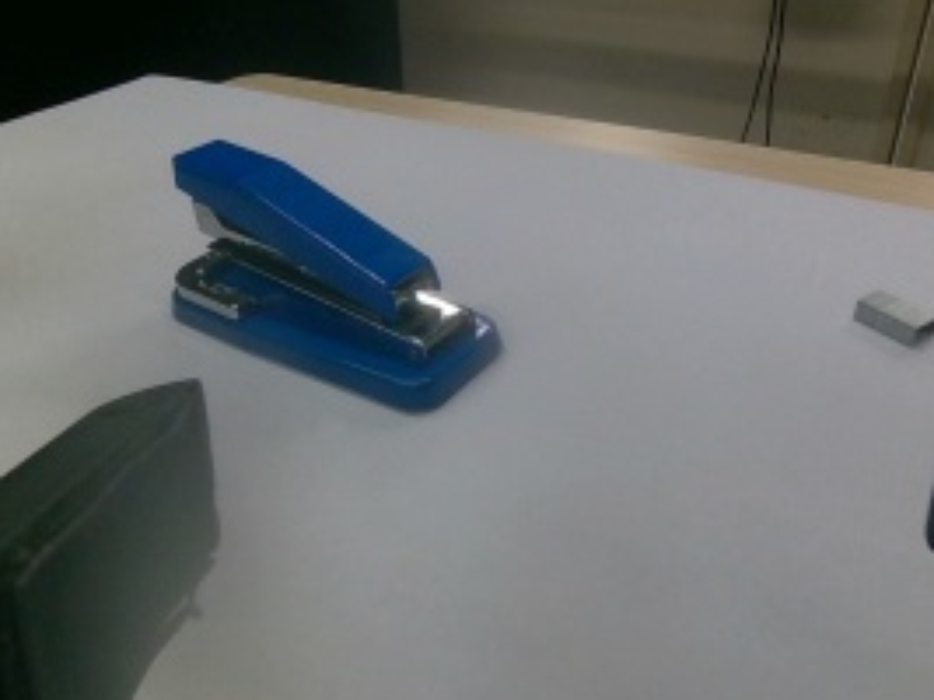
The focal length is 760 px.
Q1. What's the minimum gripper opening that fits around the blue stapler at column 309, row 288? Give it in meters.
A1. approx. 0.057 meters

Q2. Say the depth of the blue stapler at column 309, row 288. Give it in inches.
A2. approx. 10.5 inches

